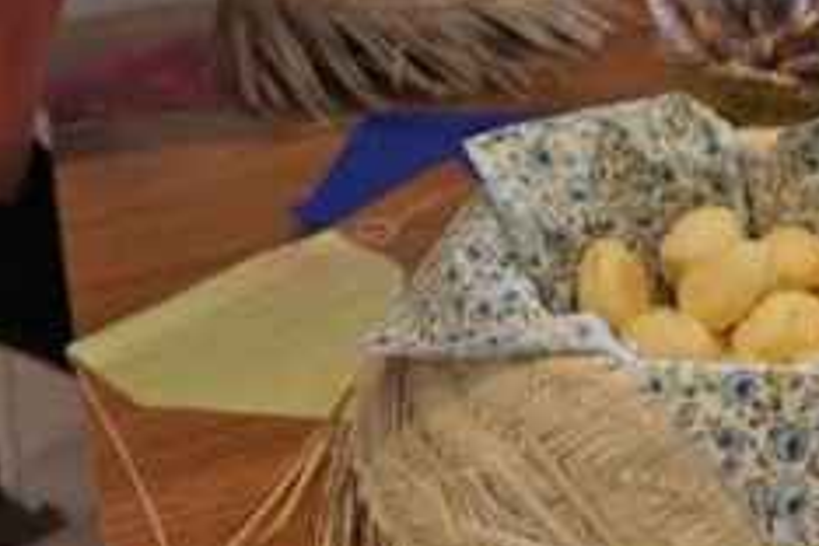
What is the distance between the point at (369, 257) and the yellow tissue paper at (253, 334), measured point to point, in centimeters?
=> around 9.8 centimeters
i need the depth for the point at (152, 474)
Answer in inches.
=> around 47.0 inches
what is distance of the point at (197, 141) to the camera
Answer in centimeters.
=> around 153.1 centimeters
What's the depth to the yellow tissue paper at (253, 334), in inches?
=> around 51.3 inches
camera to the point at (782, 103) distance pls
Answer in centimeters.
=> around 145.4 centimeters
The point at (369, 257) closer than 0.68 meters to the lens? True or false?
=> false
